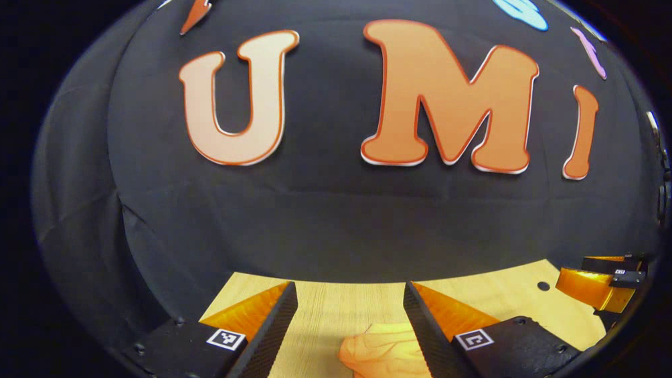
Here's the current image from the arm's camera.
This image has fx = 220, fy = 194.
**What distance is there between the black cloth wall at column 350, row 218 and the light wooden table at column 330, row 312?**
About 30.8cm

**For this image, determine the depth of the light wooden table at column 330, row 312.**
About 47.0cm

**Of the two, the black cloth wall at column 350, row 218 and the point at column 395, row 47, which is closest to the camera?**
The point at column 395, row 47

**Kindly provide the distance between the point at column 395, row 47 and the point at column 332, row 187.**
About 30.1cm

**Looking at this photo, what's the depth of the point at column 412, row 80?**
About 28.2cm

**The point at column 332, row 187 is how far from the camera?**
About 38.7cm

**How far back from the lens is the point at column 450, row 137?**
About 31.3cm

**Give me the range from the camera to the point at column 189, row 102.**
About 36.1cm

